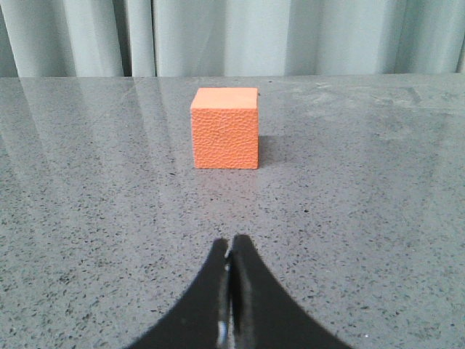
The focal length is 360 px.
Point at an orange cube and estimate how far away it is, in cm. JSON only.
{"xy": [226, 129], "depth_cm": 31.5}
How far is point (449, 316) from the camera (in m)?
0.187
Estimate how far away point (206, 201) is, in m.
0.287
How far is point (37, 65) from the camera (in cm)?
66.1
